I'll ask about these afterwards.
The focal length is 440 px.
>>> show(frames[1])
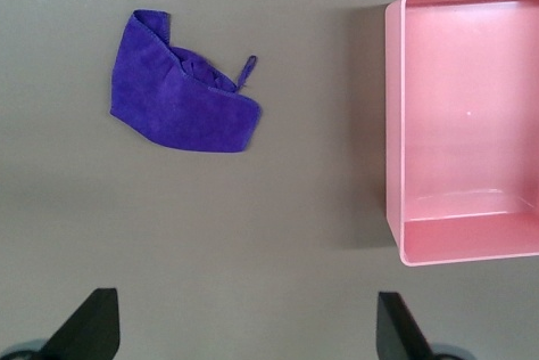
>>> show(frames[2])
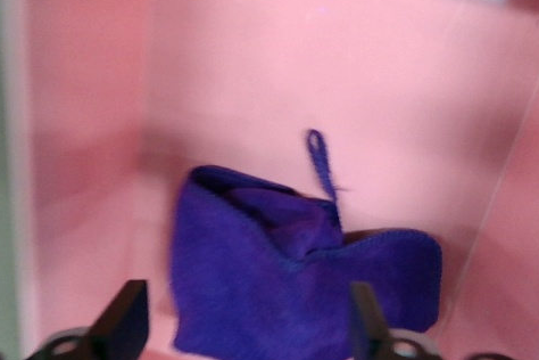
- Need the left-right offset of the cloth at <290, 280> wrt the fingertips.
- 1.7 centimeters right
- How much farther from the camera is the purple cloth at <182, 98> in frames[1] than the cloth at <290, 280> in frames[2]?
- 29.9 centimeters
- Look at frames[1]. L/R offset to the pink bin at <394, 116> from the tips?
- 15.1 centimeters right
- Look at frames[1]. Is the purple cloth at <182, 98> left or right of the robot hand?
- left
